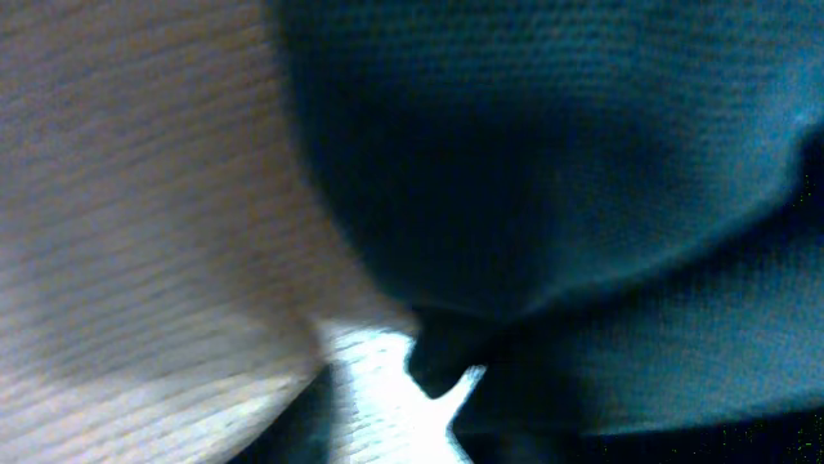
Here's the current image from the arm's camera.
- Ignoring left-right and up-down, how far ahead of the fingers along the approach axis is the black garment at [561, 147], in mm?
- About 18 mm.
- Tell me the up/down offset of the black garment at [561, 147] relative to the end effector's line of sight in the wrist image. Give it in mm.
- Up by 49 mm.
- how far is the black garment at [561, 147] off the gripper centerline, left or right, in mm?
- Right by 33 mm.
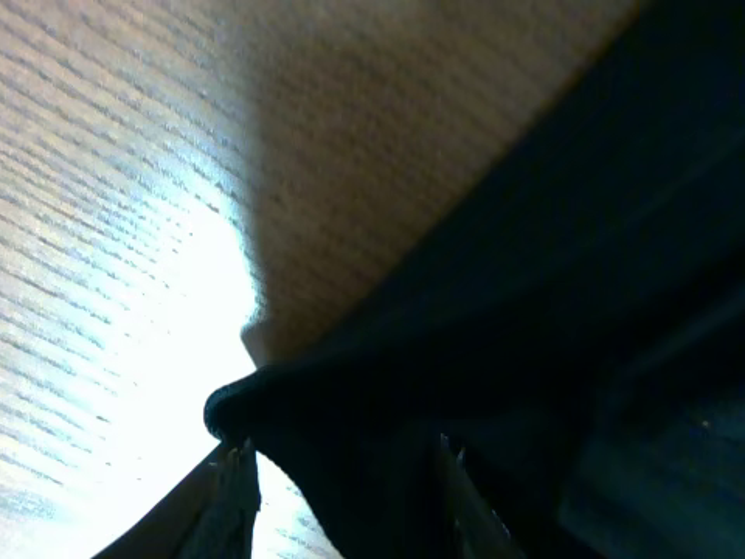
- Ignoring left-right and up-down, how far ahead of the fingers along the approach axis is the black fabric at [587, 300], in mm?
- About 28 mm.
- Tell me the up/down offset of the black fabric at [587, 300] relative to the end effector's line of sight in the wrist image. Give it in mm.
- Up by 19 mm.
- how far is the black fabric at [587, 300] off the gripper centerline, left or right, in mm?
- Right by 55 mm.
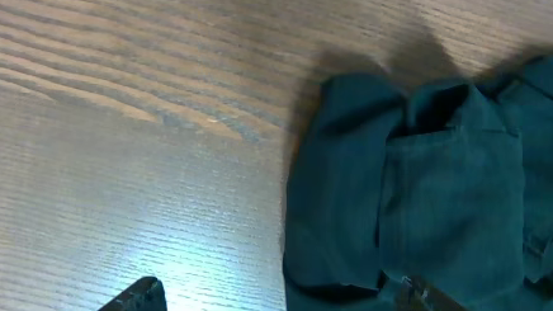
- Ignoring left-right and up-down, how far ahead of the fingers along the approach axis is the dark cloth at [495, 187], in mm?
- About 138 mm.
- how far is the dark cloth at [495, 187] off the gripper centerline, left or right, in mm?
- Right by 126 mm.
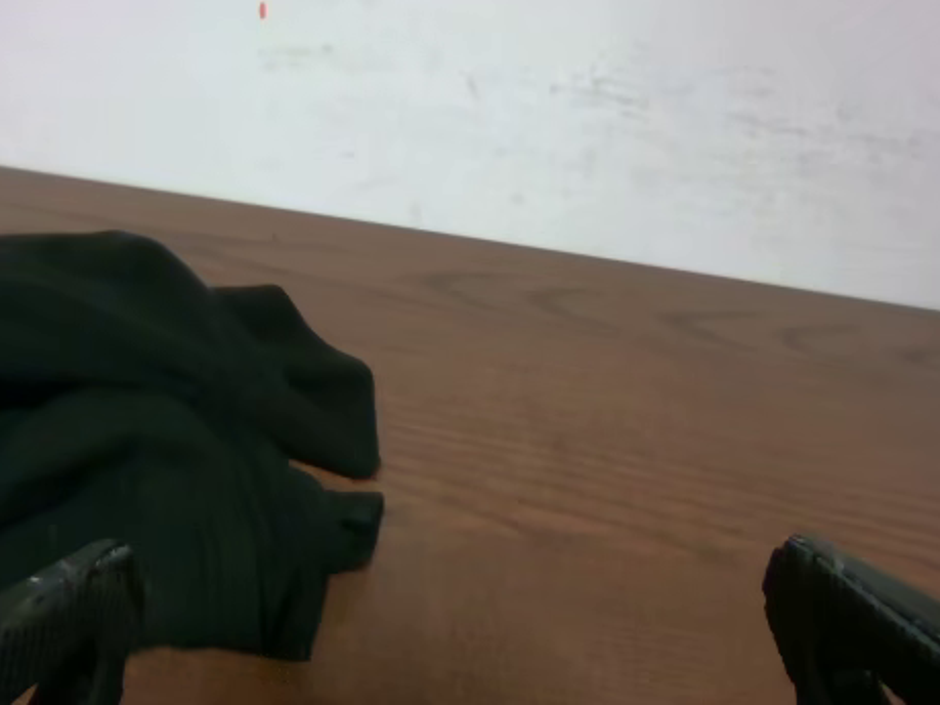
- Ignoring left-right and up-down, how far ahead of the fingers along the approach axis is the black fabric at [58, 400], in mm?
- About 172 mm.
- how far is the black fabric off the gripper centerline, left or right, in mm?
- Left by 172 mm.
